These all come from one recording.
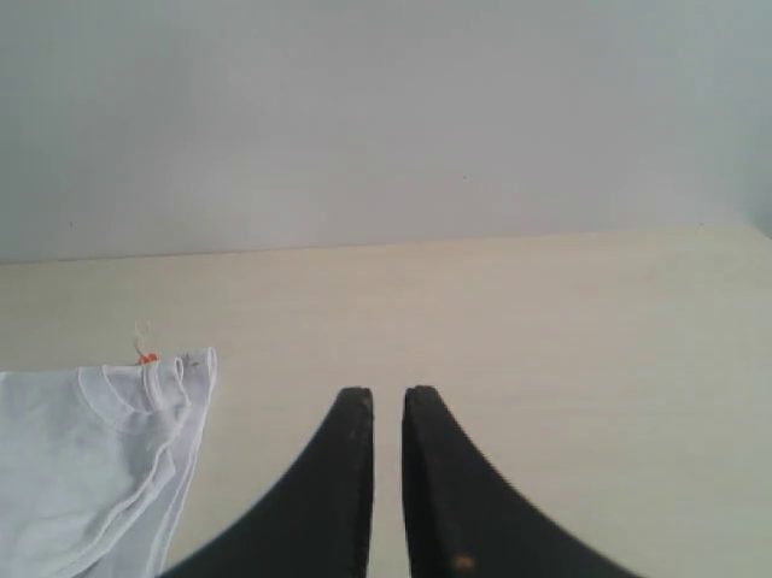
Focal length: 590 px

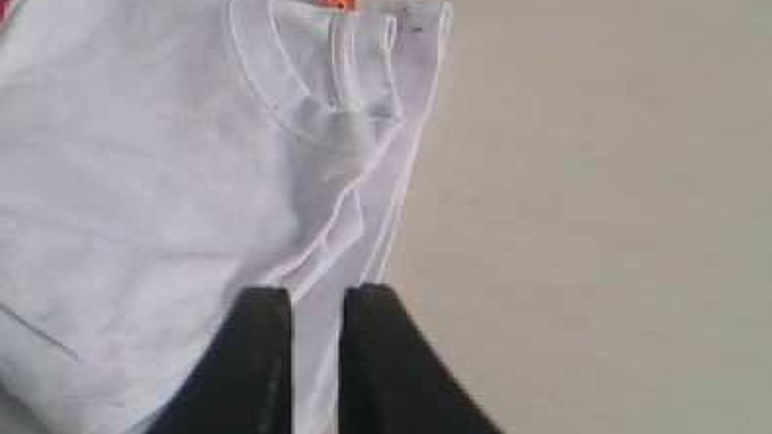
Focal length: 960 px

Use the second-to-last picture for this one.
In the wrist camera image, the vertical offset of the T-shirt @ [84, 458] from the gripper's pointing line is 7.9 in down.
